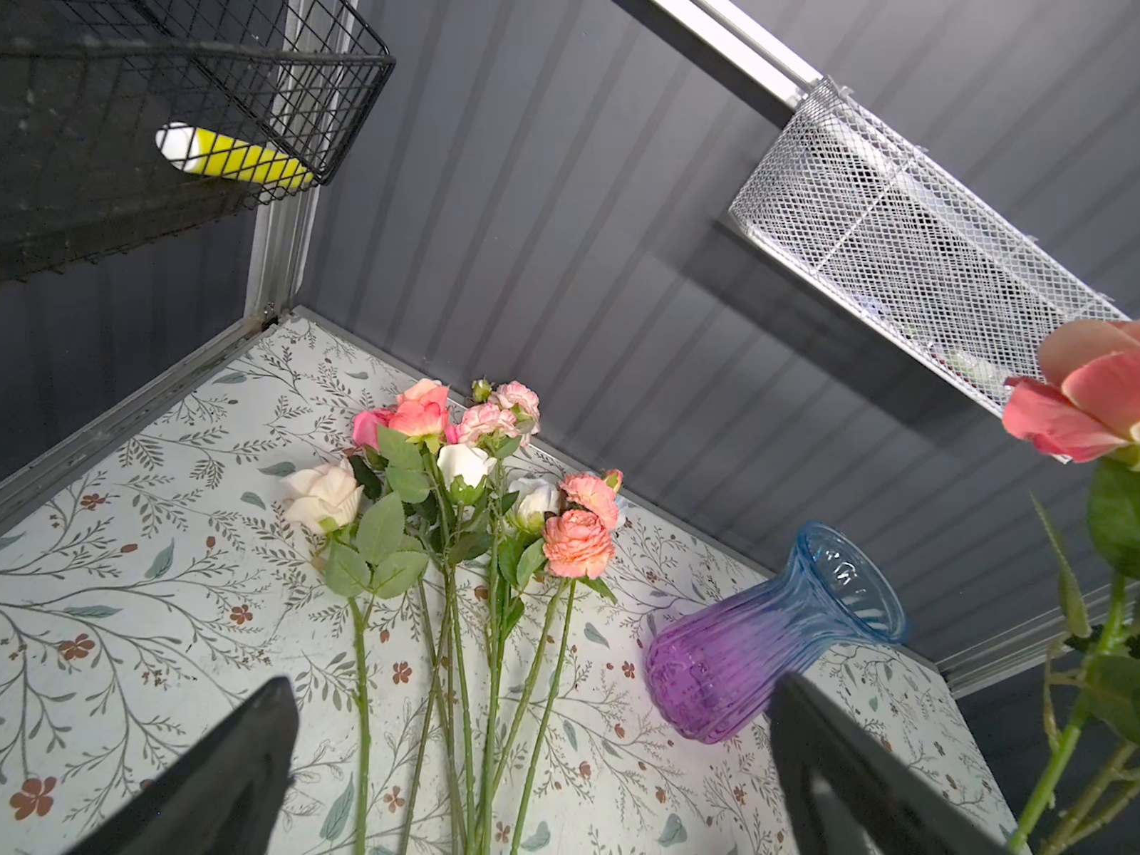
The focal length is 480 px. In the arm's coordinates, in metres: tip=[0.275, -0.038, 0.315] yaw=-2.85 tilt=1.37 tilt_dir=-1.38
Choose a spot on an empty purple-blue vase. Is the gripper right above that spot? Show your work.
Empty purple-blue vase: pixel (737, 650)
Spot straight below the gripper: below the image
Gap right in the image ≈ 0.300 m
Gap up in the image ≈ 0.167 m
Image right, in the arm's axes = (cos(yaw), sin(yaw)) = (cos(-2.85), sin(-2.85)) = (-0.958, -0.287)
Image up, in the arm's axes = (-sin(yaw), cos(yaw)) = (0.287, -0.958)
Move = gap right × image right + gap up × image up = 0.300 × (-0.958, -0.287) + 0.167 × (0.287, -0.958) = (-0.239, -0.246) m
Goal = tip + move = (0.275, -0.038) + (-0.239, -0.246) = (0.036, -0.284) m
Distance to move = √((-0.239)² + (-0.246)²) = 0.343 m
Lined up (within 0.02 m)? 0.343 ≥ 0.02, so no
